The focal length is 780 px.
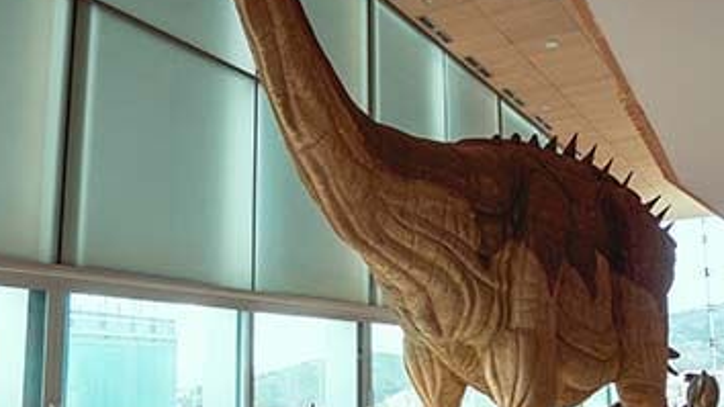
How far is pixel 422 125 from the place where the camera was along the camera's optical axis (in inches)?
427

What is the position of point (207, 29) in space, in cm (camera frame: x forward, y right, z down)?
(709, -136, -153)

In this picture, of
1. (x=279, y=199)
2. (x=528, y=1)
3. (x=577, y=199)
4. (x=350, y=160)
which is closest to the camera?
(x=350, y=160)

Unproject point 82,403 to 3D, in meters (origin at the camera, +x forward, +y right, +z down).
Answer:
(5.58, -2.01, 1.46)

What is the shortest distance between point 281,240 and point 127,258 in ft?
6.57

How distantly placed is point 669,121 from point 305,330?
17.4 ft

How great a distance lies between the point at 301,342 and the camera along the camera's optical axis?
789 cm

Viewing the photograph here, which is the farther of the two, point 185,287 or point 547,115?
point 547,115

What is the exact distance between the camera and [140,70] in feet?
20.9

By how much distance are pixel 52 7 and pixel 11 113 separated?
0.91 meters

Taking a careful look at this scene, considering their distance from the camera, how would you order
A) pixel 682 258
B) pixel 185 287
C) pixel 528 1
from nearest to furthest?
pixel 185 287 → pixel 528 1 → pixel 682 258

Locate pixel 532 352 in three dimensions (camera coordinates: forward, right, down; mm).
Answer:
(4077, 916, 803)

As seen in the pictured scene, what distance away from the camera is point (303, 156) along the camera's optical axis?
11.2 ft

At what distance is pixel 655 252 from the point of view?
6.40 meters

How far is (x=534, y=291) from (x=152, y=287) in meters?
3.17

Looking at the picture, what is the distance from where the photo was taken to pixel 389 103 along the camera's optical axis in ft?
33.2

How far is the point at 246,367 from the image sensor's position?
6.96m

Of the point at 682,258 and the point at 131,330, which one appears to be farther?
the point at 682,258

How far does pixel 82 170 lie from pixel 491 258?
10.4 feet

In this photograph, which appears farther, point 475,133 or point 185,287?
point 475,133

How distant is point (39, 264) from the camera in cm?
526

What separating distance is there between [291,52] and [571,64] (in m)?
8.69

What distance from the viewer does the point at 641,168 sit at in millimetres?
16105
